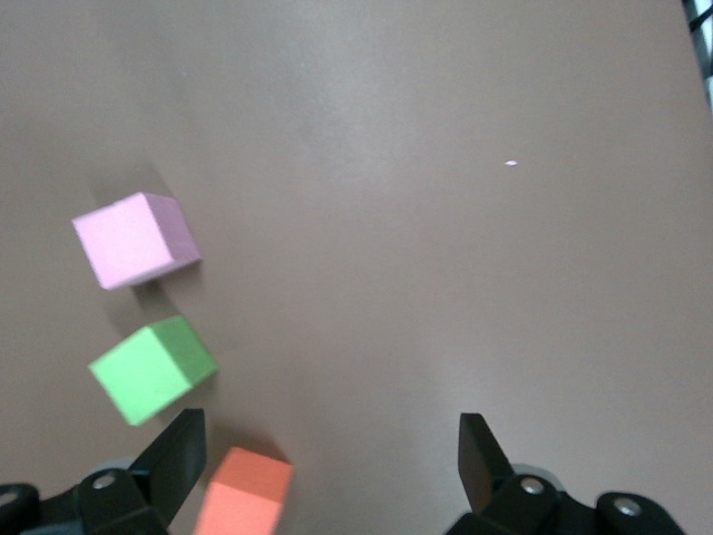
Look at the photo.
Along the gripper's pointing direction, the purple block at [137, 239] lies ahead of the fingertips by 18.1 centimetres.
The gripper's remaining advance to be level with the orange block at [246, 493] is 18.0 centimetres.
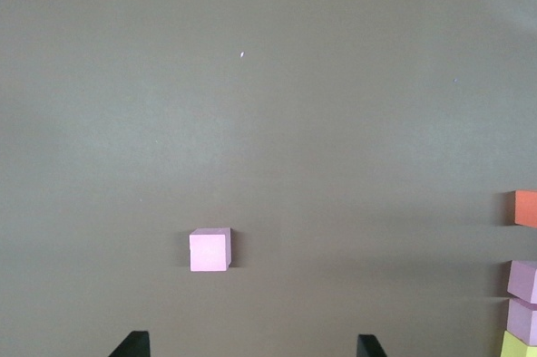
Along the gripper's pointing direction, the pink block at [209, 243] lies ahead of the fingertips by 41.1 centimetres.
